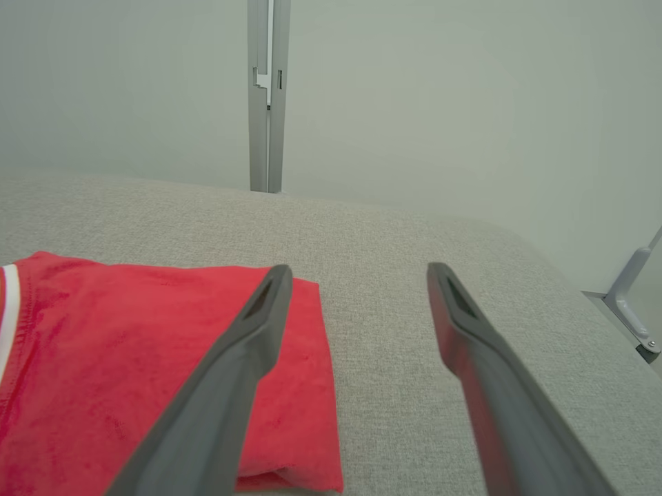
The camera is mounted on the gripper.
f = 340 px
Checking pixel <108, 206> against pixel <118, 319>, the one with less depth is pixel <118, 319>.
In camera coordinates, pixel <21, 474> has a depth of 15.3 centimetres.
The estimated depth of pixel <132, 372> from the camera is 19.1 centimetres.
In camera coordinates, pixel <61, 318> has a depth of 20.7 centimetres.
